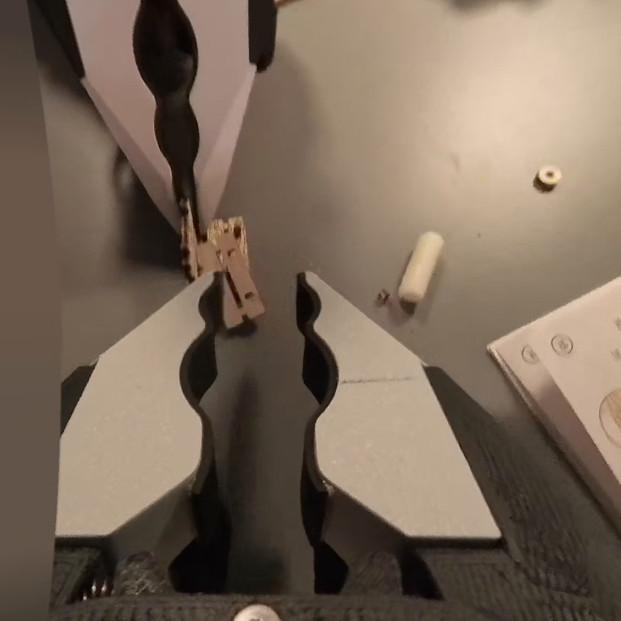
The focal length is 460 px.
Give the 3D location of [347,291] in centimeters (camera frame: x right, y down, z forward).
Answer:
(1.3, -0.7, 18.2)

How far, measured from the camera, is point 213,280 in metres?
0.125

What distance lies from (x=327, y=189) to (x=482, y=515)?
0.157m

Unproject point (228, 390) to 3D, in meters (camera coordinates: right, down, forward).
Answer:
(-0.031, 0.030, 0.163)

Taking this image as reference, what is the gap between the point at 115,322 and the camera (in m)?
0.171

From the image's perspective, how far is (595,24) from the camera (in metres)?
0.250

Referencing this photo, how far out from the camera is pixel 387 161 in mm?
209

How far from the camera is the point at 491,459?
0.078 m

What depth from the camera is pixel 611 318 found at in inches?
6.17

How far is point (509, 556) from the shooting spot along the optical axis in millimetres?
64

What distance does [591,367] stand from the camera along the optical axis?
15.2cm

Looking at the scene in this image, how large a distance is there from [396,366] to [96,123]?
196mm

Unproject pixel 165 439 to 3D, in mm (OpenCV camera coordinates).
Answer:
(-26, 23, 76)

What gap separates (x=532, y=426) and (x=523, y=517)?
10.5cm

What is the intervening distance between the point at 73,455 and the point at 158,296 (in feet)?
0.366

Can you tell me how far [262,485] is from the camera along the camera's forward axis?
0.494 ft

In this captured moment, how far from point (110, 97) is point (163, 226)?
53mm
